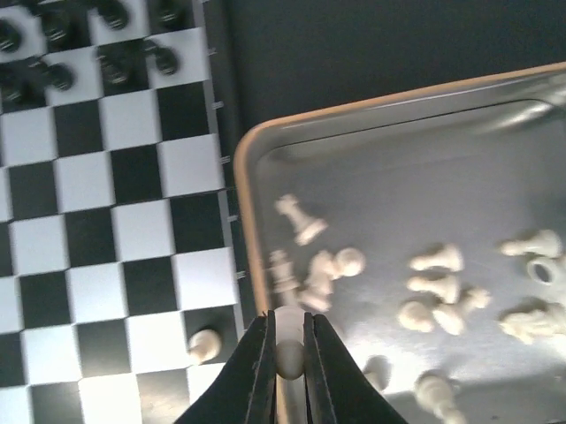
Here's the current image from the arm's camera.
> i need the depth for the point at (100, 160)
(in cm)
19.8 cm
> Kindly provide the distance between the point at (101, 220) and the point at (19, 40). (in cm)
11.8 cm
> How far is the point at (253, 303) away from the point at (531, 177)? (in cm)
17.3 cm
